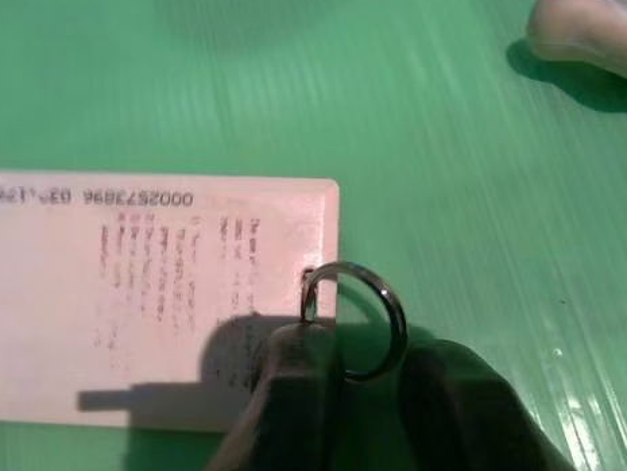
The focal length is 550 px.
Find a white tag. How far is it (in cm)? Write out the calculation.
Location: (111, 298)
Opposite edges: (132, 425), (139, 175)
Span in the image = sqrt((139 - 132)**2 + (425 - 175)**2) = 250 px
Physical span ~ 5.8 cm
Depth = focal length * physical span / span in the image = 550 * 5.8 / 250 = 12.8 cm
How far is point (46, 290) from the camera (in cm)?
12.2
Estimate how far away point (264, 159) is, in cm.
13.2
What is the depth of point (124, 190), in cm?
12.9
